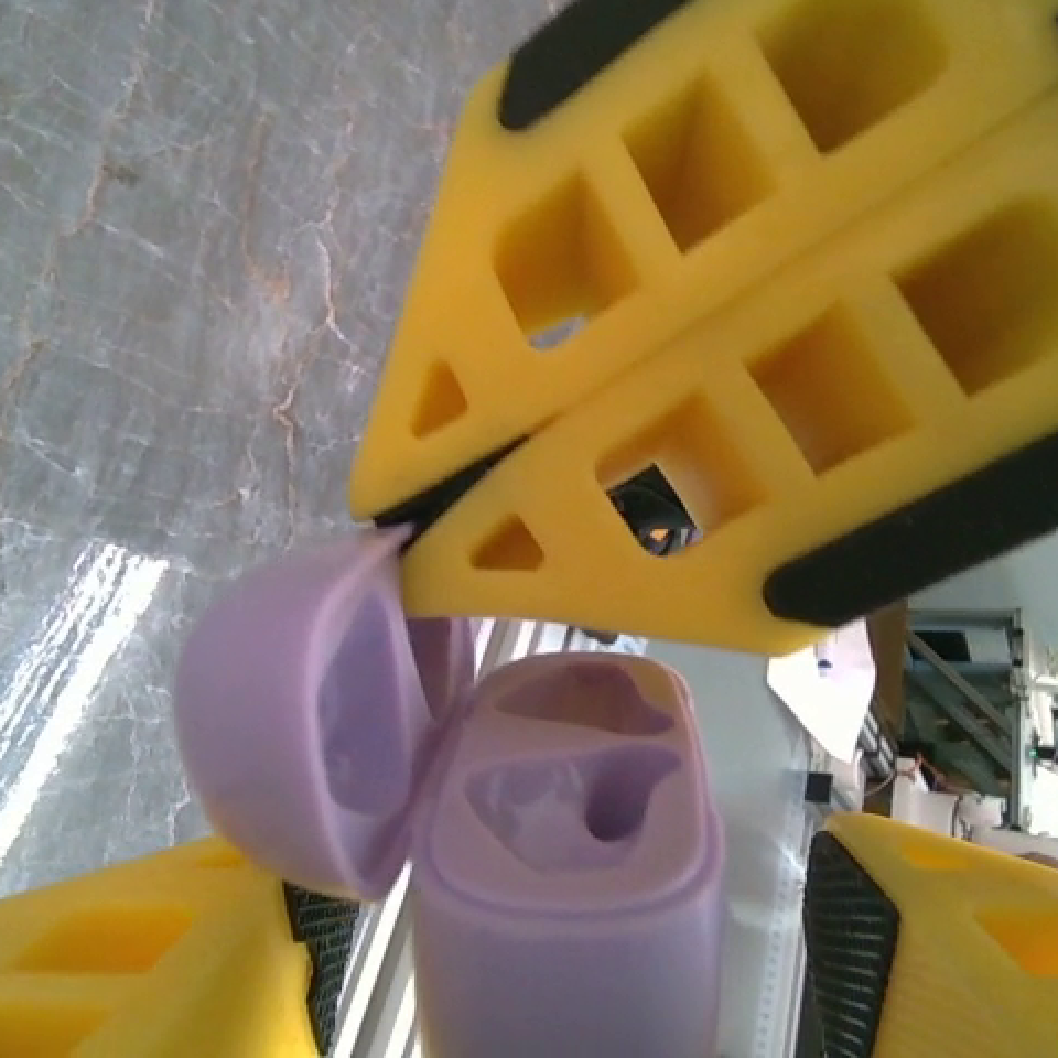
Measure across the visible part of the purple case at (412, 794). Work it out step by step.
True size ~ 3.6 cm
Edge pixels: (199, 794), (708, 794)
Size in the image = 708 - 199 = 509 px
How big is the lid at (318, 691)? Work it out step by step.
True size ~ 2.6 cm
Edge pixels: (255, 859), (379, 529)
Size in the image = sqrt((379 - 255)**2 + (859 - 529)**2) = 353 px
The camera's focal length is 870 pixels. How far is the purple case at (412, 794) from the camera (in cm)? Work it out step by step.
Depth = focal length * true size / size in the image = 870 * 3.6 / 509 = 6.2 cm
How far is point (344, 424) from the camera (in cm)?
35.1
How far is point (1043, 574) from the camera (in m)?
3.023
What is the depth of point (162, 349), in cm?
28.3
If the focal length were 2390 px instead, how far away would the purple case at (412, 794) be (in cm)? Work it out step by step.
Depth = focal length * true size / size in the image = 2390 * 3.6 / 509 = 16.9 cm
